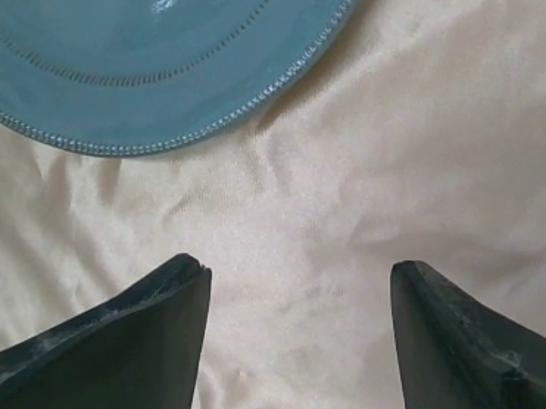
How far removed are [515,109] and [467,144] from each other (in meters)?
0.021

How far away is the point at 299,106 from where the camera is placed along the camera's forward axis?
0.728 ft

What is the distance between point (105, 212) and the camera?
25.8 centimetres

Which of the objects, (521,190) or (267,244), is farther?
(267,244)

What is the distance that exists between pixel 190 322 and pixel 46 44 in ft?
0.520

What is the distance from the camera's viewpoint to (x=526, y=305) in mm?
209

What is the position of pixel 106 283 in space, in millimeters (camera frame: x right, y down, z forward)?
(-74, 35, 264)

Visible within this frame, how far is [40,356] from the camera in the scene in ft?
0.271

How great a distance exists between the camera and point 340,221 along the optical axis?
225 millimetres

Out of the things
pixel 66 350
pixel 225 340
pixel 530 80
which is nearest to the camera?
pixel 66 350

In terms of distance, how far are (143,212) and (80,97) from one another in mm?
54

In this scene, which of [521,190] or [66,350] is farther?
[521,190]

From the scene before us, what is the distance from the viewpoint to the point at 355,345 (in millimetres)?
233

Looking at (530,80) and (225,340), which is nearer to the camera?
(530,80)

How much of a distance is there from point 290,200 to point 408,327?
0.365 ft

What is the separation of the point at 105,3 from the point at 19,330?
16.0 centimetres

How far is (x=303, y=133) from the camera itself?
8.79 inches

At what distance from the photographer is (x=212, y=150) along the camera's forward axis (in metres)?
0.236

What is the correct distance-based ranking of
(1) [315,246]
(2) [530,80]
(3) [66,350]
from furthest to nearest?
(1) [315,246] > (2) [530,80] > (3) [66,350]

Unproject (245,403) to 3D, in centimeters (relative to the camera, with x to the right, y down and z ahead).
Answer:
(-1.2, 8.7, 25.4)

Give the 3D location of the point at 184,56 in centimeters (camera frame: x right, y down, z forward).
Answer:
(-3.3, -5.6, 22.2)

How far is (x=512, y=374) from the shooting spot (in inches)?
2.79

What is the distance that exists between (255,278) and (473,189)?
0.094 m
